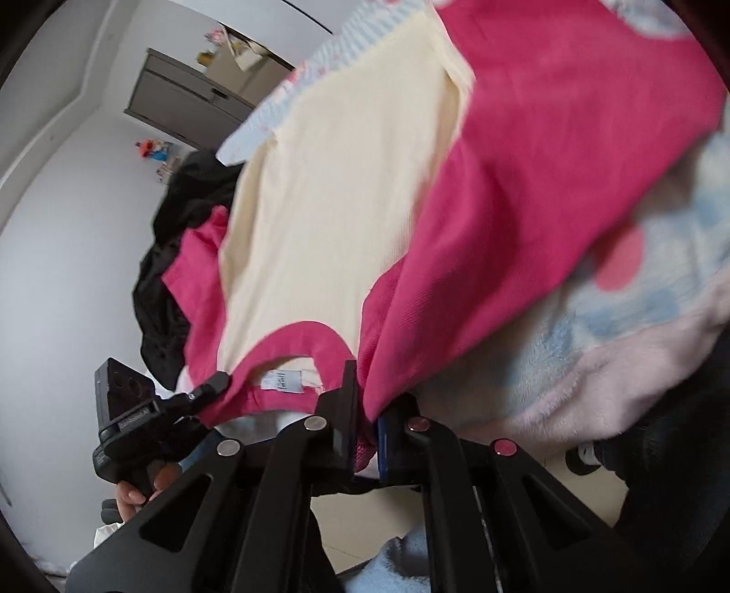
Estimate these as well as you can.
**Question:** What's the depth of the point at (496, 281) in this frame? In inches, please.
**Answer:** 4.0

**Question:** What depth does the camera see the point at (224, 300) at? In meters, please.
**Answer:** 0.333

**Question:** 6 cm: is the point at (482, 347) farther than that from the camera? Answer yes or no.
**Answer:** Yes.

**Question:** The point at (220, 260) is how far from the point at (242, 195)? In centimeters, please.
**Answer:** 13.0

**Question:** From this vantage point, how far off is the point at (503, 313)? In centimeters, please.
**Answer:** 9.8

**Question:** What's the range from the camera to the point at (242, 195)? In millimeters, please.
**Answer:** 404

